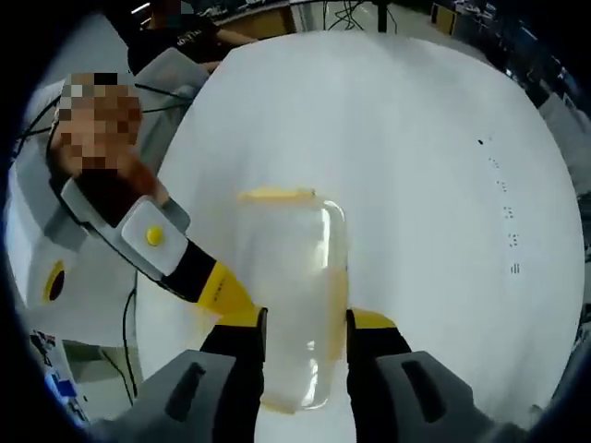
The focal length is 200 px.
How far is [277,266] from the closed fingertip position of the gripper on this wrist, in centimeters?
9.0

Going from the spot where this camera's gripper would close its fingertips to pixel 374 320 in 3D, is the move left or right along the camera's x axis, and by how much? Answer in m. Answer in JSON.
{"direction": "right", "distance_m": 0.026}

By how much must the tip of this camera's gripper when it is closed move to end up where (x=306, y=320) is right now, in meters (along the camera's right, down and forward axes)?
(-0.008, 0.045, 0.059)

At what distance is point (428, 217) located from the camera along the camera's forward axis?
19.5 cm

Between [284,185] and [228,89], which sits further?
[228,89]

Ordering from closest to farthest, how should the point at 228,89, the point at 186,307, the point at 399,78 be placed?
the point at 186,307
the point at 399,78
the point at 228,89

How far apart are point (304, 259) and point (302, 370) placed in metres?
0.13

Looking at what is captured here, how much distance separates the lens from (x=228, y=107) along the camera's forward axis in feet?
1.01

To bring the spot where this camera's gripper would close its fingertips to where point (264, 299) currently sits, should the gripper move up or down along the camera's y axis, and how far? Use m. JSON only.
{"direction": "down", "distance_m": 0.027}

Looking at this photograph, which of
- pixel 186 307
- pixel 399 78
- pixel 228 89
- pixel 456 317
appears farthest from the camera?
pixel 228 89

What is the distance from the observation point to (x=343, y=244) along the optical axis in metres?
0.20

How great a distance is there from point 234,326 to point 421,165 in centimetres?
26.1

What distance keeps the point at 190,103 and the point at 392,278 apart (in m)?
0.55

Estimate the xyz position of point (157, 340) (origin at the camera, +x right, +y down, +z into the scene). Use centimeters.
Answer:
(-22.7, 18.1, 20.0)

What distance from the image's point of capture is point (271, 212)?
22.7cm

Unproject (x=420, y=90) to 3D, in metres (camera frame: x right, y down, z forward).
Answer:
(0.221, -0.251, 0.253)

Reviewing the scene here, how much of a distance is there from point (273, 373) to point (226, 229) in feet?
0.60

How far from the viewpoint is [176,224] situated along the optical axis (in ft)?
0.28

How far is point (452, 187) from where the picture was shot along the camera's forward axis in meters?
0.20

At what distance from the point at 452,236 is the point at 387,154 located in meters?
0.13

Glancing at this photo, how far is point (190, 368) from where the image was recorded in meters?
0.04

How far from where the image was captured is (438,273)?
0.17 metres

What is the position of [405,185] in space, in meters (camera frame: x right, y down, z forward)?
(0.124, -0.047, 0.210)

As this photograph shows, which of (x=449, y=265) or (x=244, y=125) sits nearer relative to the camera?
(x=449, y=265)

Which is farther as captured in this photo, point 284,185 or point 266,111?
point 266,111

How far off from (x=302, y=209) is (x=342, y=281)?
91 mm

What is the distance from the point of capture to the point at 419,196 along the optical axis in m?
0.20
